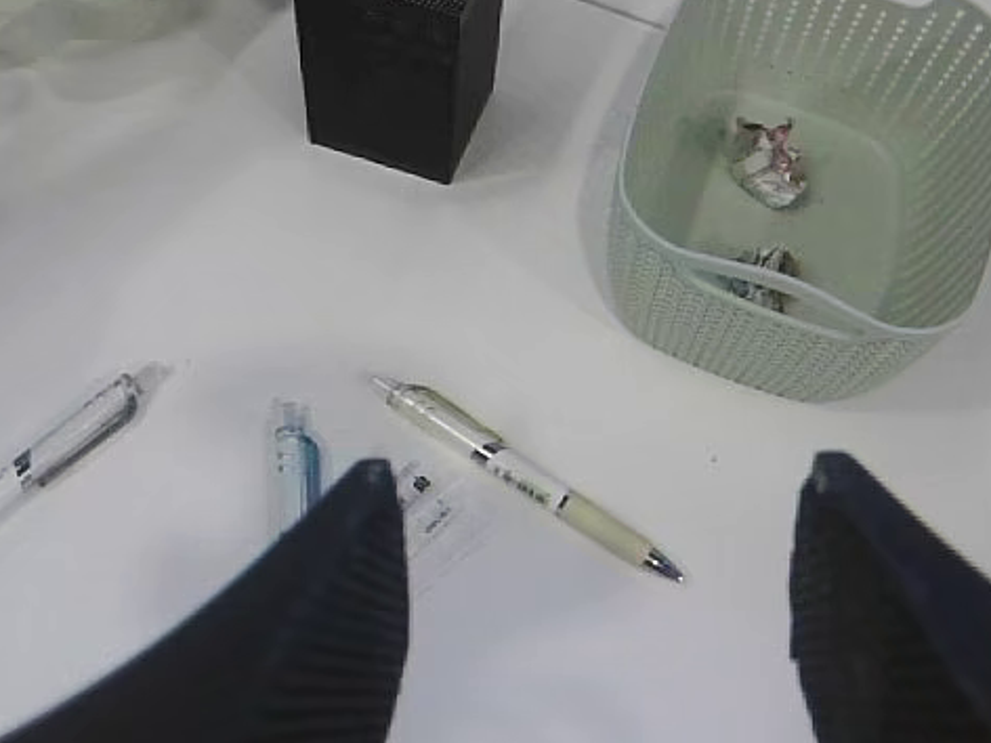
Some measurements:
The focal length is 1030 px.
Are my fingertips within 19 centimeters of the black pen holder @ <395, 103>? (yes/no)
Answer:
No
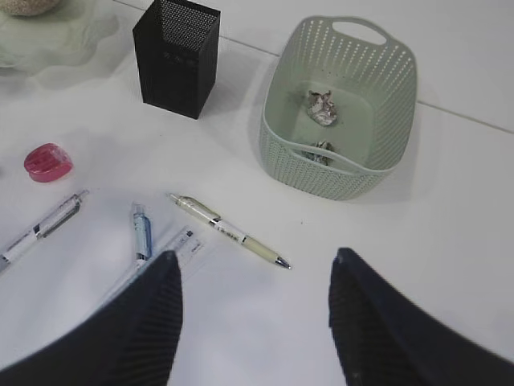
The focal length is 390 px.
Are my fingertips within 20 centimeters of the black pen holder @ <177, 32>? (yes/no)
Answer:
No
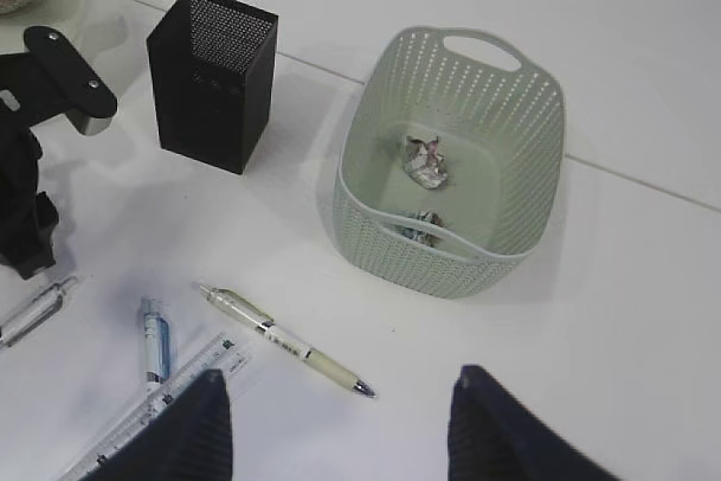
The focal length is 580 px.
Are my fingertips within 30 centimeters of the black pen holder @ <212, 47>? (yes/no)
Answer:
No
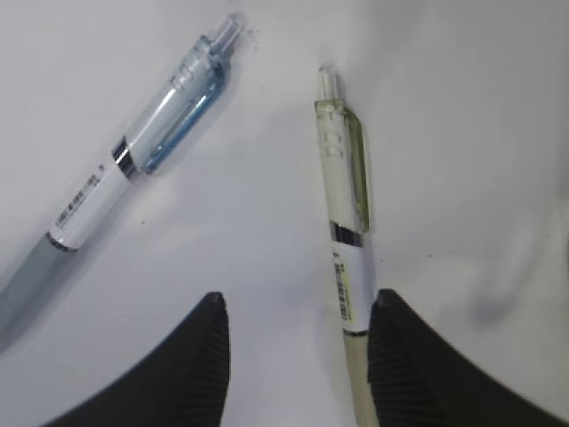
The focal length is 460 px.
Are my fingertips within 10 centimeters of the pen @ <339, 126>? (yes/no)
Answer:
Yes
